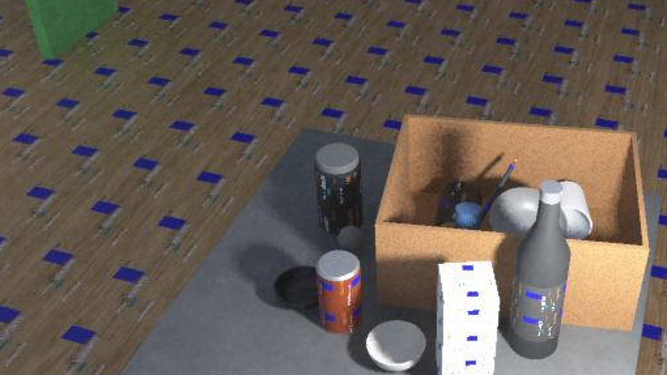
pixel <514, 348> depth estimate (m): 1.30
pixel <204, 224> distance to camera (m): 2.64
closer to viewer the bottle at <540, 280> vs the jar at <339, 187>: bottle
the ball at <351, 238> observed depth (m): 1.48
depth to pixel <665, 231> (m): 2.49
